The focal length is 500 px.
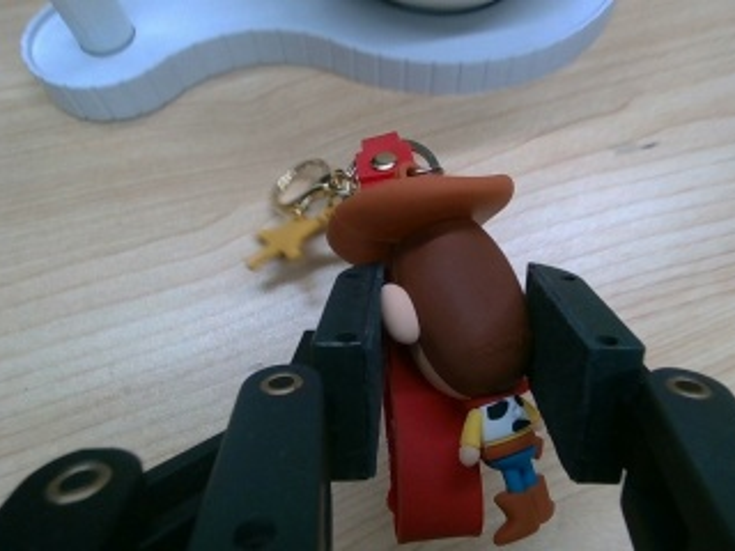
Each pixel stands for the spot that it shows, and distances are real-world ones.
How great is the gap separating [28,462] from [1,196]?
9.4 cm

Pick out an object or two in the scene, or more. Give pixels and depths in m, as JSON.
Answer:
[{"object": "red strap", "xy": [426, 469], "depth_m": 0.087}, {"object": "gold clasp", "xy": [304, 189], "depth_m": 0.175}, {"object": "small yellow charm", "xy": [285, 237], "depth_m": 0.161}]

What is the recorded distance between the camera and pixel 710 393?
64 millimetres

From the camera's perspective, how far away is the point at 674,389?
0.064 meters

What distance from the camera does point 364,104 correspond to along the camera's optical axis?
193 mm

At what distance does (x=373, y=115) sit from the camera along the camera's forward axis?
0.190 meters

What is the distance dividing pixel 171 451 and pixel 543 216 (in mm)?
137

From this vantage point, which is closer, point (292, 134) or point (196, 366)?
point (196, 366)

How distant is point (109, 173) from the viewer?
0.184 meters

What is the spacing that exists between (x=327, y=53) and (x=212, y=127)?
52mm

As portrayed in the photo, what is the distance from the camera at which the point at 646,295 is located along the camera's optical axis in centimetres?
15.4

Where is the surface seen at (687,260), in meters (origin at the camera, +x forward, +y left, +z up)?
(0.158, -0.107, 0.005)

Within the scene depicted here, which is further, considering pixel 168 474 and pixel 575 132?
pixel 575 132

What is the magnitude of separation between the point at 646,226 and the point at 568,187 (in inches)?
1.17

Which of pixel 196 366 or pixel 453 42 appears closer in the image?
pixel 196 366

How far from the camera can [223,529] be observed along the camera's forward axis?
48 mm

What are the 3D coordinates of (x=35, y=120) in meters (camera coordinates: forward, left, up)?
(0.196, 0.124, 0.058)

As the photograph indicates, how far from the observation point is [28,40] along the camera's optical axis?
7.60 inches
